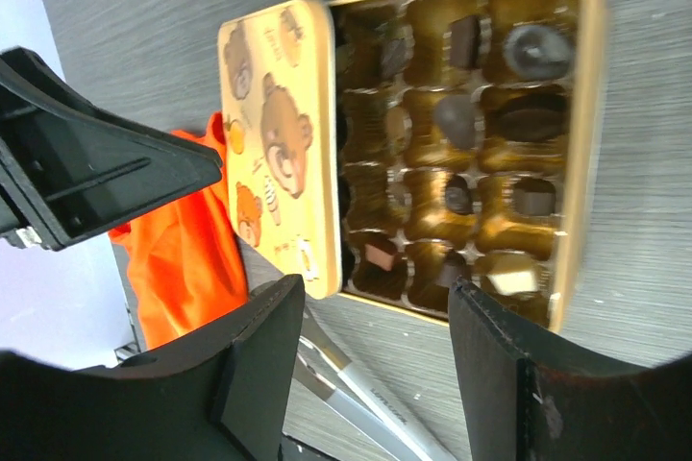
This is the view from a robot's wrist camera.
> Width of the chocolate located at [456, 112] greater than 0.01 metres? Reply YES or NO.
YES
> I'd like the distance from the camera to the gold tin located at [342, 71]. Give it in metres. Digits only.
0.244
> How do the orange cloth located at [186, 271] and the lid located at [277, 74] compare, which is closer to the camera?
lid
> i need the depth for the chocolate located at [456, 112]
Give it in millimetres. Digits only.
233
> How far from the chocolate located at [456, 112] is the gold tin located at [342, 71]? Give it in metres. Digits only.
0.071
